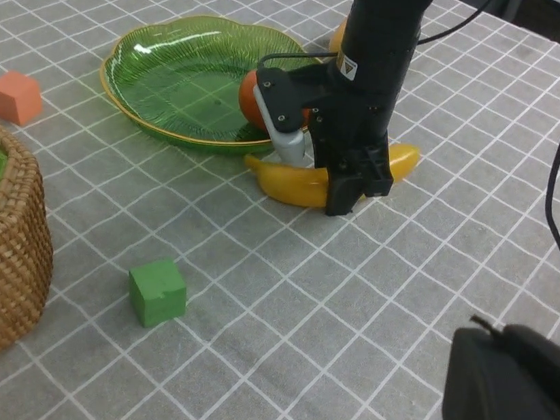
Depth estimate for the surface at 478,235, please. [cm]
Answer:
59.9
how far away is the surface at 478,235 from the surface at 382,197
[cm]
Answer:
9.6
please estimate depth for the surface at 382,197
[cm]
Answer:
62.0
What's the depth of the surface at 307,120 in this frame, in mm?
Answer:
525
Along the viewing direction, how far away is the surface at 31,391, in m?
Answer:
0.425
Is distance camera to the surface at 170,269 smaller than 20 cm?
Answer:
No.
